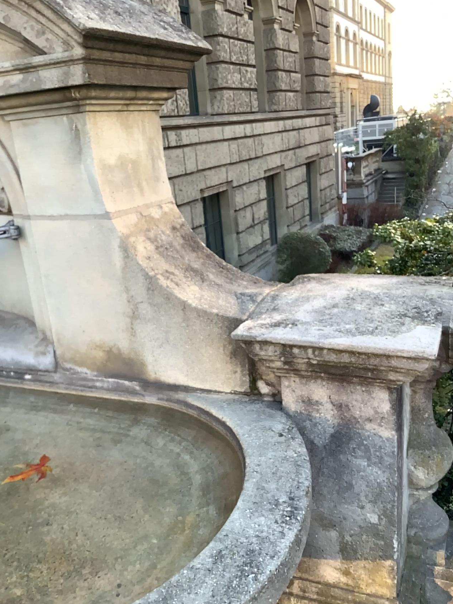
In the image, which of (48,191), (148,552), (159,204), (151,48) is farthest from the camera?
(159,204)

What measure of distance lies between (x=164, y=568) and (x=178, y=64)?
4.90 feet

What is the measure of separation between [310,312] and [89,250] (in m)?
0.73

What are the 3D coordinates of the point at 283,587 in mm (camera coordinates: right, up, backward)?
(124, -624, -1255)

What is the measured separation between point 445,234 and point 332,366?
51.1 inches

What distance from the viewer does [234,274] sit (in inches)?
79.8

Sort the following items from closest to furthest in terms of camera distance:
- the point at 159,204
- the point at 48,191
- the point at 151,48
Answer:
the point at 151,48, the point at 48,191, the point at 159,204

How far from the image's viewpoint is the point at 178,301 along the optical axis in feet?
5.74

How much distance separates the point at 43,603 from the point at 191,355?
2.79ft

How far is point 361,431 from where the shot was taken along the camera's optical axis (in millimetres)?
1597

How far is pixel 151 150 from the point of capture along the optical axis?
198 cm

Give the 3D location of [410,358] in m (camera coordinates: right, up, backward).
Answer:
(0.45, -0.14, -1.41)

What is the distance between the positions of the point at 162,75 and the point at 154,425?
114cm

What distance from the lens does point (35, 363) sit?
209cm

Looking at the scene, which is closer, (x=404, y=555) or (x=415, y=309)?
(x=415, y=309)

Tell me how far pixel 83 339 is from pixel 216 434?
56 cm

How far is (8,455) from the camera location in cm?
231

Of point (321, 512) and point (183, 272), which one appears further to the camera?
point (183, 272)

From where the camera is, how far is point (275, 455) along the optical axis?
143 cm

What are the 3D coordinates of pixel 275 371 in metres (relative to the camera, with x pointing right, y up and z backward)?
(0.14, -0.20, -1.64)

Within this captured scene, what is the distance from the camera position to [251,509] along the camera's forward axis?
4.10ft

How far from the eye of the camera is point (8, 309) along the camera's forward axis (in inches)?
88.8

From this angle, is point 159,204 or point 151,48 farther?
point 159,204
